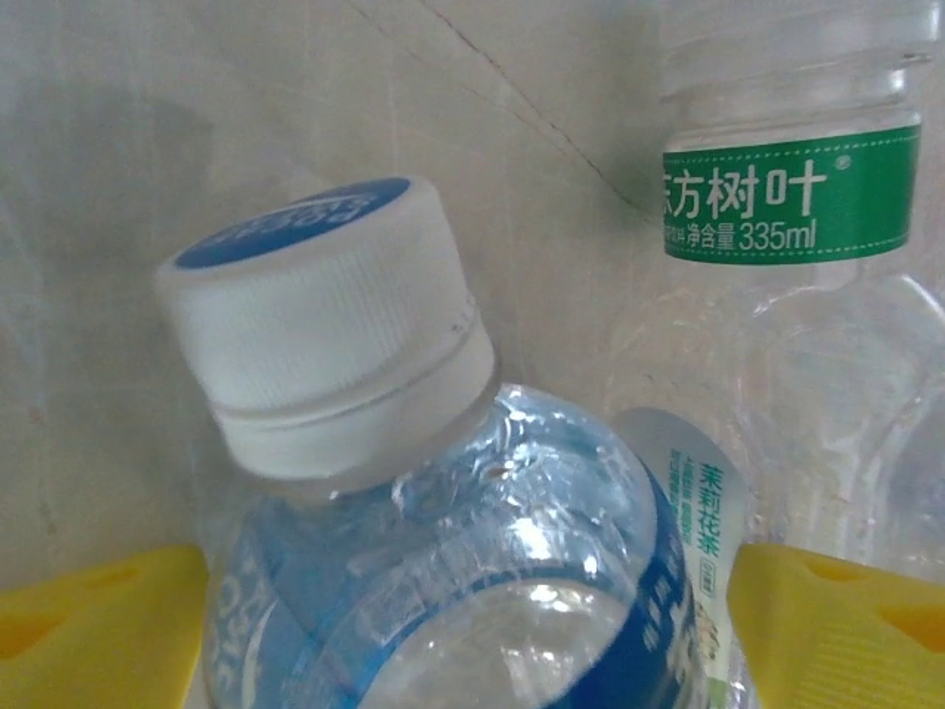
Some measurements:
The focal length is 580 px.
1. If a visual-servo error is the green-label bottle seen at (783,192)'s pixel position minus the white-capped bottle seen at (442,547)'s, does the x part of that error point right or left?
right
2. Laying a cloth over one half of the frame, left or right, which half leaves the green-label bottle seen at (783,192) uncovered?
left
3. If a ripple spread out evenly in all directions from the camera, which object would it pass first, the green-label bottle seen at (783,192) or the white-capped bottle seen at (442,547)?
the white-capped bottle
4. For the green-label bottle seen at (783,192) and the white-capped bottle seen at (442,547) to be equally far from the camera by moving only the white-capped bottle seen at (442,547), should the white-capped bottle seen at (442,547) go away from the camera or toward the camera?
away from the camera
